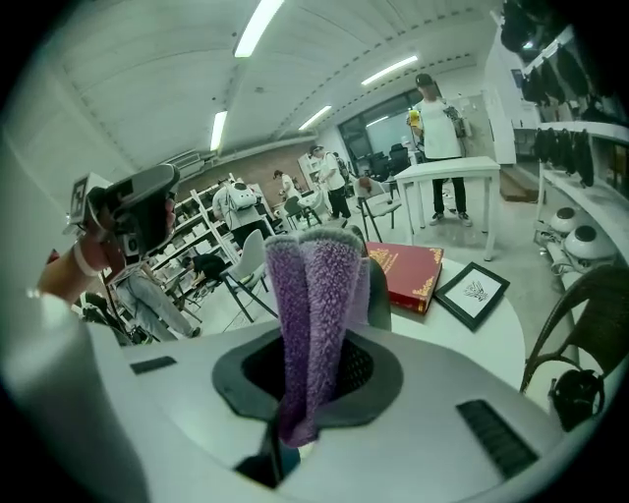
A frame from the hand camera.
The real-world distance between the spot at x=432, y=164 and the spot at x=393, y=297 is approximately 58 inches.
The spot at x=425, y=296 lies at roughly 9 inches from the camera.
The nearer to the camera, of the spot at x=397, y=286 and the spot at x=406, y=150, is the spot at x=397, y=286.
